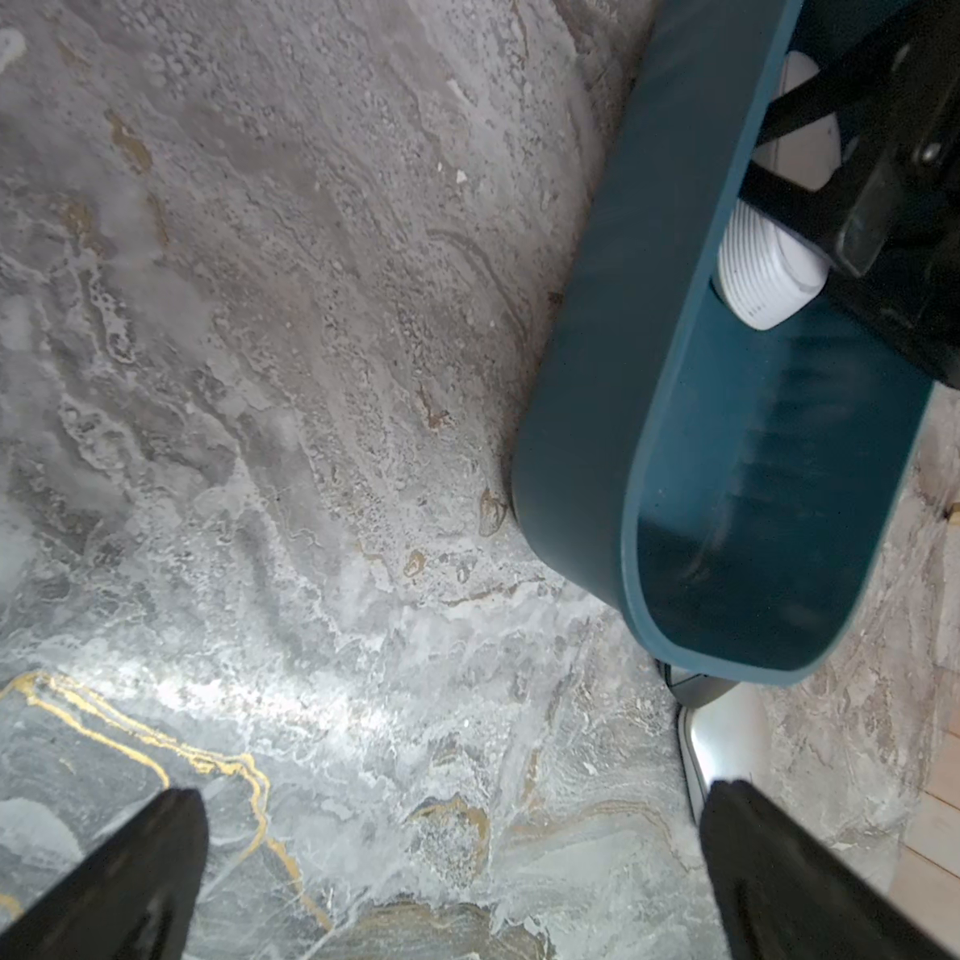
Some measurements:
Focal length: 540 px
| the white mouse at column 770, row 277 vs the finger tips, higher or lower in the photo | higher |
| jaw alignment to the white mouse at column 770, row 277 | right 112 mm; up 66 mm |
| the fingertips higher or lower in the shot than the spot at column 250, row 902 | higher |
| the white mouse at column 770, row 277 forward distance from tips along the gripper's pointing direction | 141 mm |
